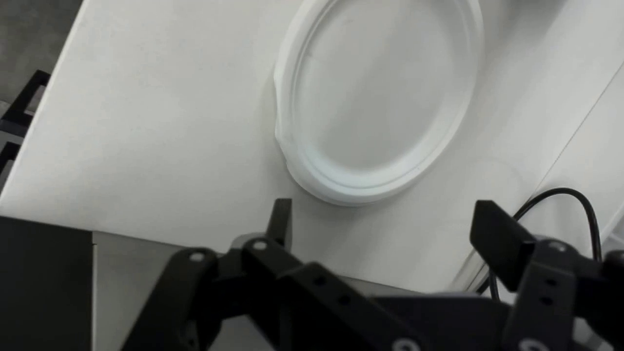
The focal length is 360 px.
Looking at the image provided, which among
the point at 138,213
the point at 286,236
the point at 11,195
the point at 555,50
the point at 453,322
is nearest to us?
the point at 453,322

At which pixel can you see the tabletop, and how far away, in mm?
(171, 132), 261 mm

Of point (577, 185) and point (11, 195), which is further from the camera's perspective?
point (577, 185)

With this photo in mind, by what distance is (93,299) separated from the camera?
0.214 m

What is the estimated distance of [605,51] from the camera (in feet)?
1.600

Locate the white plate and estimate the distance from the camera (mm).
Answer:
(378,93), 332 mm

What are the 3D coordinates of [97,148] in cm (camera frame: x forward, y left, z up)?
(24.3, 14.7, 1.9)

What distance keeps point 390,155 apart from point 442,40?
12.1 centimetres

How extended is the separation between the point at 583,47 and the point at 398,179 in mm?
315

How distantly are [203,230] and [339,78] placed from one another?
175 mm

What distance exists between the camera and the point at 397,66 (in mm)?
329

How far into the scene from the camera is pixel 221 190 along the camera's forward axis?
30.0cm

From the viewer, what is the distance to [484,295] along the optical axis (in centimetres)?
59.5

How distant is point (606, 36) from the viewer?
1.556 feet

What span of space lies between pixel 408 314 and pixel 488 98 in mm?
388

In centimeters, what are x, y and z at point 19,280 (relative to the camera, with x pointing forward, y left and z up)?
(20.2, 16.6, -5.8)

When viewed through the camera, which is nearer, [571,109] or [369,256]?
[369,256]

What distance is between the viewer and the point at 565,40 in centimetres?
43.4

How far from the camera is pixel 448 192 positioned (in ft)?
1.492
